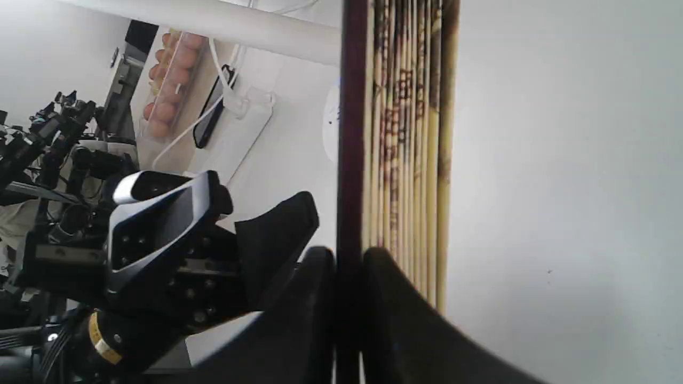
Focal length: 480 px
So how far is the spot at x=495, y=151 from the spot at x=492, y=63 in m? Digits only.
0.073
Give the depth of the spot at x=660, y=32 relative to the camera. Give it in m. Digits only.
0.269
What's the distance to the spot at x=631, y=318 from the camera position in m? Digits only.
0.239
